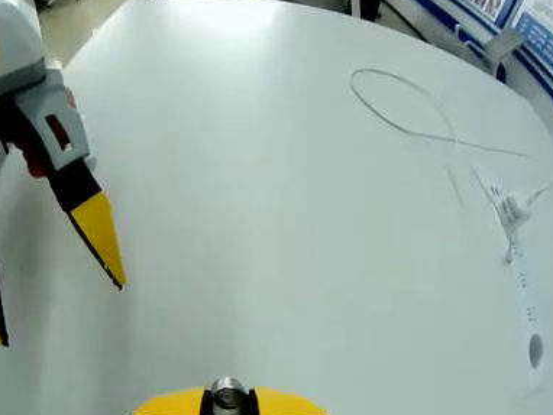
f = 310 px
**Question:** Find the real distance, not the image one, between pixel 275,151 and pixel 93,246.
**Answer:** 196 mm

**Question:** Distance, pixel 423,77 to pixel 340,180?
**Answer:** 364 mm

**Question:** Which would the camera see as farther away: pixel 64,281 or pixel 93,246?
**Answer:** pixel 64,281

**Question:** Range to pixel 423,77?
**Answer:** 482 mm

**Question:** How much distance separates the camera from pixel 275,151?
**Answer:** 287 mm

